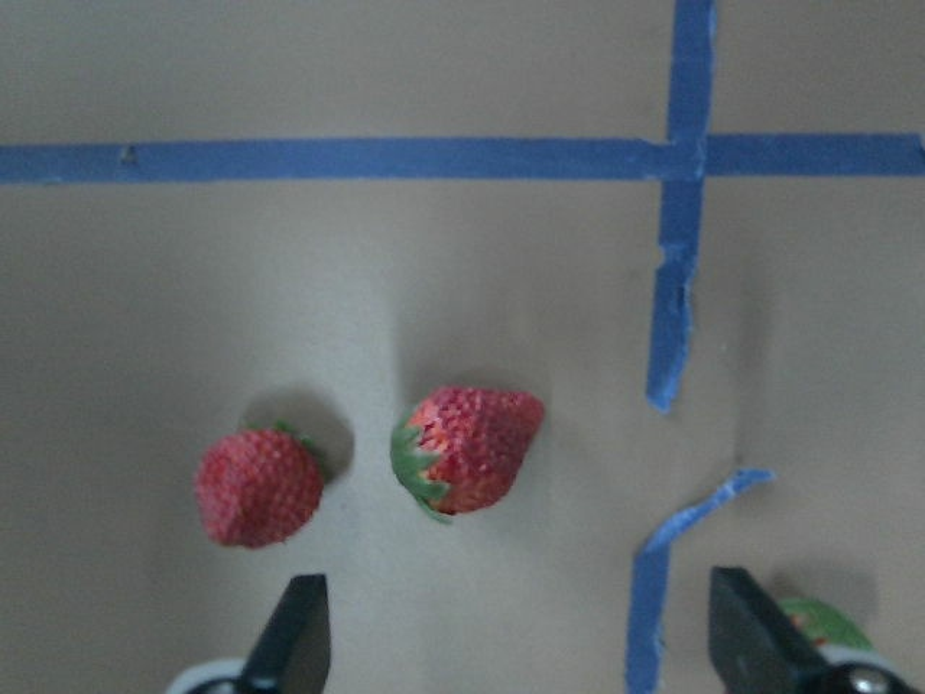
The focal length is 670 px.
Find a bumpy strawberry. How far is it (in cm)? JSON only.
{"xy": [460, 447], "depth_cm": 15.5}
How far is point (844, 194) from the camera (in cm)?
15.9
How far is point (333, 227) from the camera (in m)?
0.169
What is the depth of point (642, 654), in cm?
18.8
